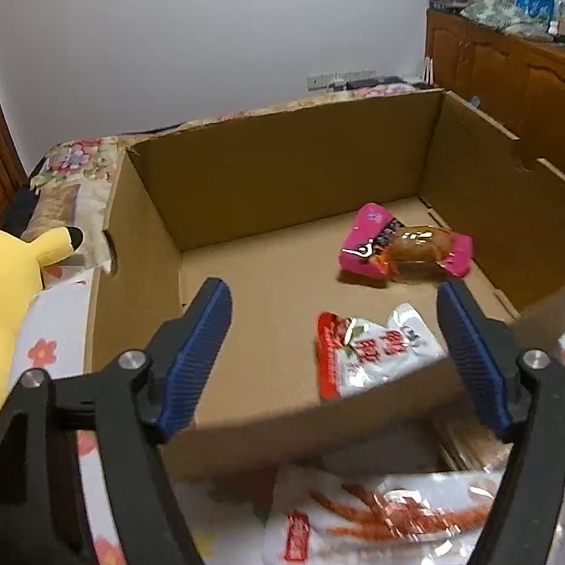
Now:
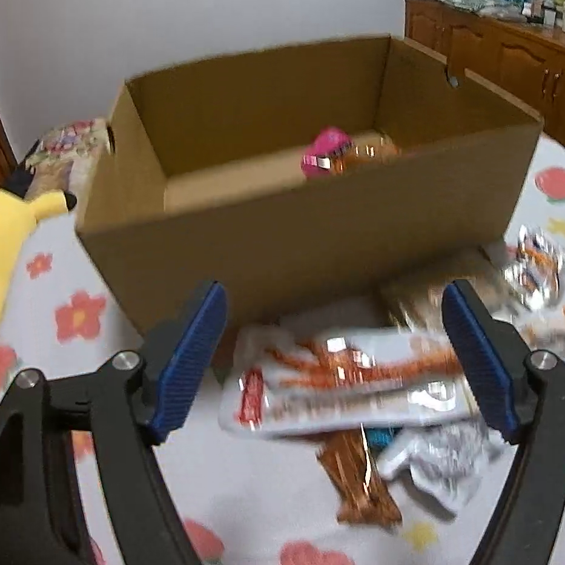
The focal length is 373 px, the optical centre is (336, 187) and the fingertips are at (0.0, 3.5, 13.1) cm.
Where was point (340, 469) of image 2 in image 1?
out of view
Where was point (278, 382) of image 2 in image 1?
[327, 529]
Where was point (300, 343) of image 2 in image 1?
[348, 487]
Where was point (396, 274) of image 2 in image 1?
[451, 402]
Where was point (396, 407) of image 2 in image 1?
[449, 553]
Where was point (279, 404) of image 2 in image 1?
[327, 547]
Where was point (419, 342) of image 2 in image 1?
[476, 486]
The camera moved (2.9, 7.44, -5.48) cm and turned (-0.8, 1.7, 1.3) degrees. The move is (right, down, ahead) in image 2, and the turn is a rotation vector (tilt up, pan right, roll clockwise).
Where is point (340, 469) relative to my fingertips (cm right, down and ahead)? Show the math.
In image 1: out of view, so can't triangulate
Estimated depth ≈ 15.7 cm
Right of the camera ≈ 0.2 cm
Down from the camera ≈ 15.1 cm
Offset = (right, down, depth) - fingertips = (0.2, 15.1, 15.7) - (0.0, 3.5, 13.1) = (0.2, 11.6, 2.6) cm
Would closing now pinch that exact spot? no
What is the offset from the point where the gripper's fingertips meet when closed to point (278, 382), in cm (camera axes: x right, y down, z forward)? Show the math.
In image 1: (327, 529)
Lens distortion: too large to triangulate
Estimated depth ≈ 20.1 cm
Right of the camera ≈ -3.5 cm
Down from the camera ≈ 11.8 cm
Offset = (right, down, depth) - fingertips = (-3.5, 11.8, 20.1) - (0.0, 3.5, 13.1) = (-3.5, 8.3, 7.0) cm
Would closing now pinch that exact spot? no
